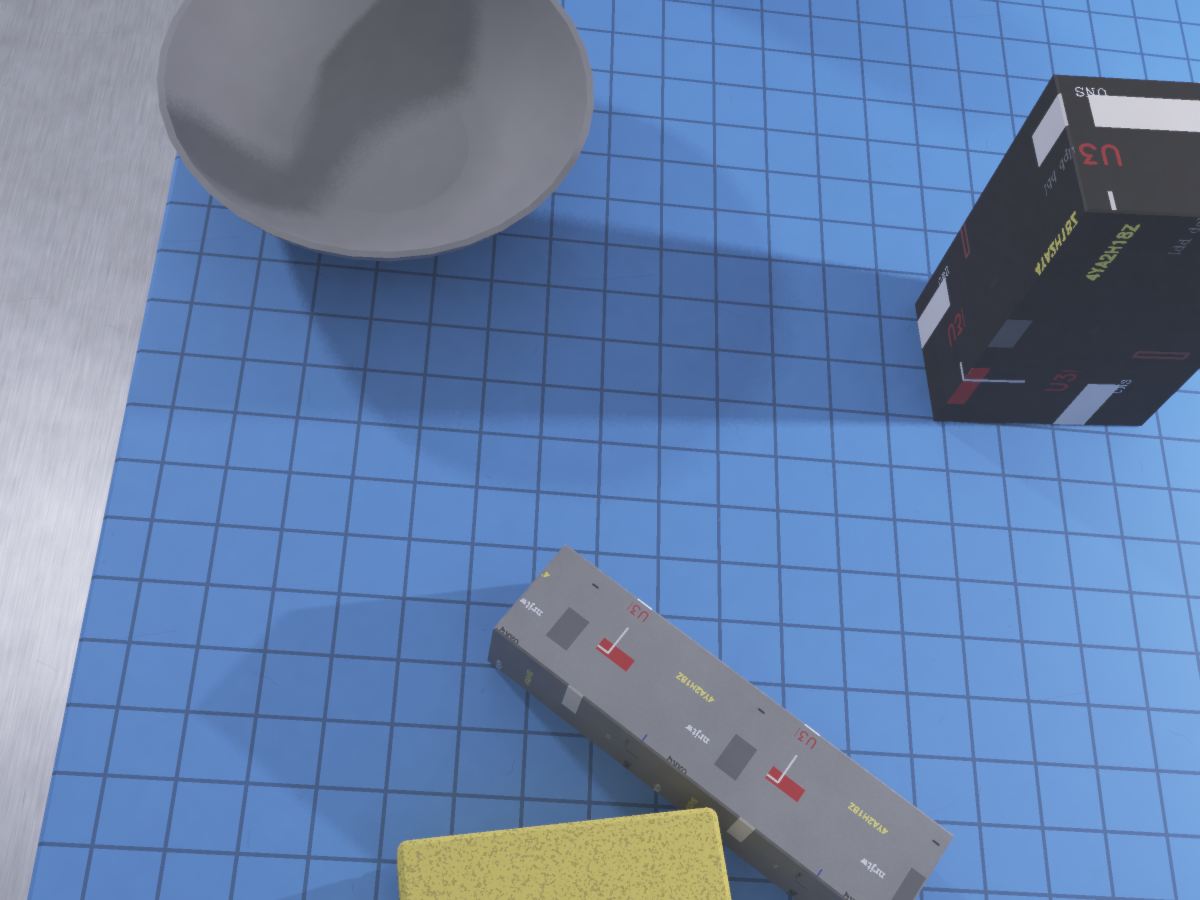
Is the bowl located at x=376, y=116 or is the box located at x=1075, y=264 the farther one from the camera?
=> The bowl.
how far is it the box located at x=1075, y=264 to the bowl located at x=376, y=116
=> 318 millimetres.
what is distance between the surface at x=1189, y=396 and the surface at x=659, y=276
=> 246 millimetres.
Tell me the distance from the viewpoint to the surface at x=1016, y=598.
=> 590 millimetres.
